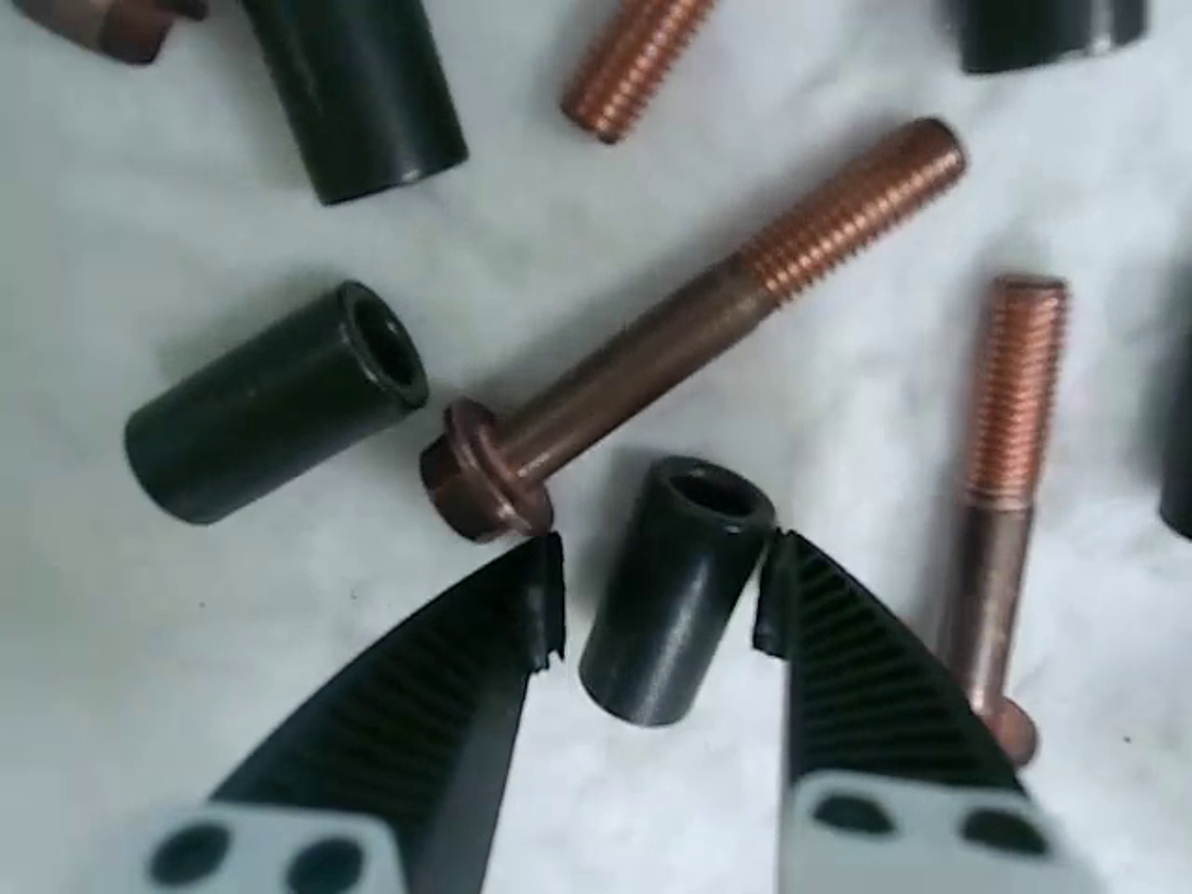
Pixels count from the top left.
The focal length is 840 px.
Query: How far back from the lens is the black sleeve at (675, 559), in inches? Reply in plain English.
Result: The camera is 4.3 in from the black sleeve at (675, 559).
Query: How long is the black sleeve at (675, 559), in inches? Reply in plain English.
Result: I'd put the black sleeve at (675, 559) at 1.5 in.
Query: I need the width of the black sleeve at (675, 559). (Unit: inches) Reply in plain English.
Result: Just about 0.7 in.
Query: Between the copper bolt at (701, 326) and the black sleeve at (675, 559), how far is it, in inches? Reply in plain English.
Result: Roughly 1.2 in.
